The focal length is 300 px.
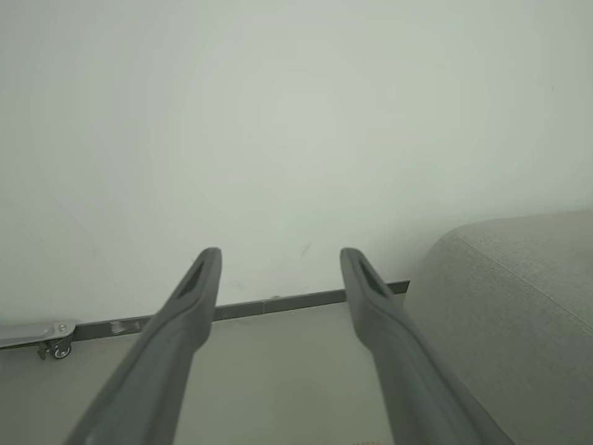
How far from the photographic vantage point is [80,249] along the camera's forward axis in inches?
24.29

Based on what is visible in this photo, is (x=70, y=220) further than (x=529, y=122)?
No

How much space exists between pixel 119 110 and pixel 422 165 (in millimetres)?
673

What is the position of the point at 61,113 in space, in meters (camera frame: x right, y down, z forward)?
(-0.409, -0.190, 0.496)

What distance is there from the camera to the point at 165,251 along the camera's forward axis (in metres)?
0.678

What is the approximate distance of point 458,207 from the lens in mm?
861

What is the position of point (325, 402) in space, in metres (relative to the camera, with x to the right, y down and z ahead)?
(0.061, 0.375, 0.639)

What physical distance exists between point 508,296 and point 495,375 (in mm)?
134

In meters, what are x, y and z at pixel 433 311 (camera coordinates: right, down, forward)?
(0.282, 0.185, 0.636)

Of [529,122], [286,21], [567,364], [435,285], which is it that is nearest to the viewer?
[567,364]

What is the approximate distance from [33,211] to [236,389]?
54.4 centimetres

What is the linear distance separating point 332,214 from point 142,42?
52.6cm

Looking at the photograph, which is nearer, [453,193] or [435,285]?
[435,285]

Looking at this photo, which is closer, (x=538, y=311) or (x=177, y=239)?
(x=538, y=311)

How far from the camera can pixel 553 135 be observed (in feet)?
2.680

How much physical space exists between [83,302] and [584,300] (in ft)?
3.074

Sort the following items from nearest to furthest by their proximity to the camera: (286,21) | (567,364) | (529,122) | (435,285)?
(567,364)
(286,21)
(435,285)
(529,122)

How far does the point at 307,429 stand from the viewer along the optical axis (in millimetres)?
588

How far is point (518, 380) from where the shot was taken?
46.5 centimetres

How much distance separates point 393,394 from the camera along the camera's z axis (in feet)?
0.224

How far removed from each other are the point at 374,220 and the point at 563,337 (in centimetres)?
45.4

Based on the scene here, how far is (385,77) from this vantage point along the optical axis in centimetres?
62.0

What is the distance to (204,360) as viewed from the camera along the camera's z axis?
698mm
